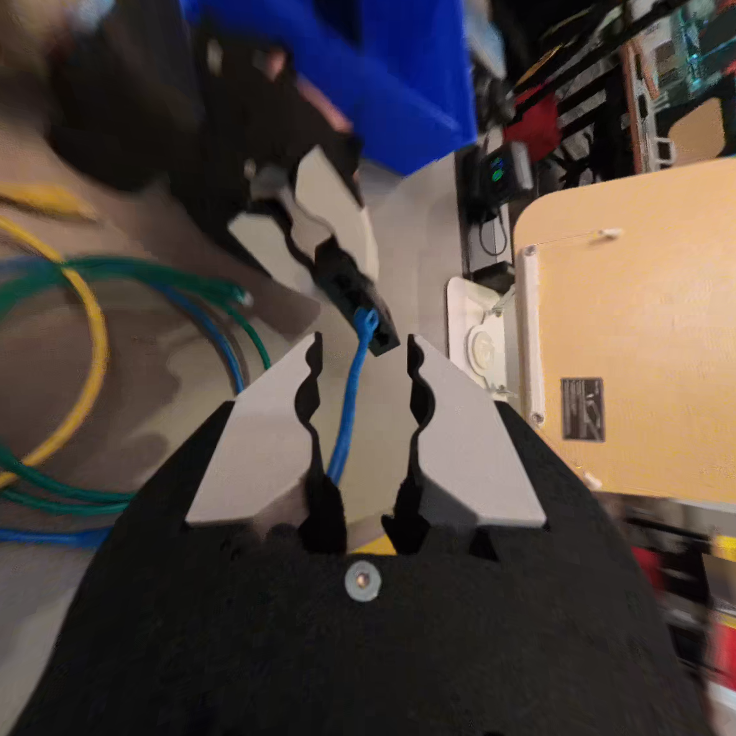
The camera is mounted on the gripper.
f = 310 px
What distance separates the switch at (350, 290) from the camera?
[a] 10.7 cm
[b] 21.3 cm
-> [b]
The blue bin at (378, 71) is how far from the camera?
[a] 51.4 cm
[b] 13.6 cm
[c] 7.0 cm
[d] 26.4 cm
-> [d]
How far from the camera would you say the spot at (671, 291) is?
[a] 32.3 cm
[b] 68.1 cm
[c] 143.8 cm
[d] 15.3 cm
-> [a]
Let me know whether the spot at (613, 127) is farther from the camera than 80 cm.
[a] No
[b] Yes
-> [b]
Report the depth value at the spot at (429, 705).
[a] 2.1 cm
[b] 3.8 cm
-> [b]
